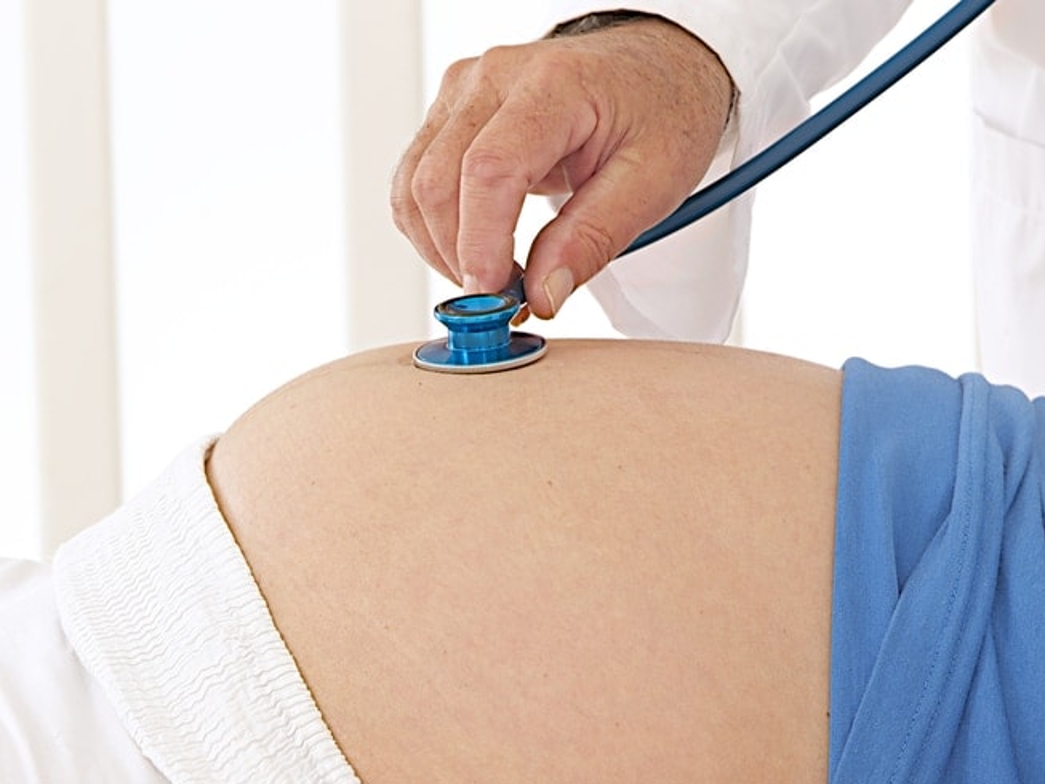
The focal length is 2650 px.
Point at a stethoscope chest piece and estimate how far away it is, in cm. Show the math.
Pixel: (480, 335)
Edges: (415, 356), (536, 335)
Size in the image = √((536 - 415)² + (356 - 335)²) = 123 px
True size ≈ 4.4 cm
Depth = focal length × true size / size in the image = 2650 × 4.4 / 123 = 94.8 cm
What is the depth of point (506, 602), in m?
0.842
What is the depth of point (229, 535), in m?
0.875
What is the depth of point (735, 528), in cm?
86.1
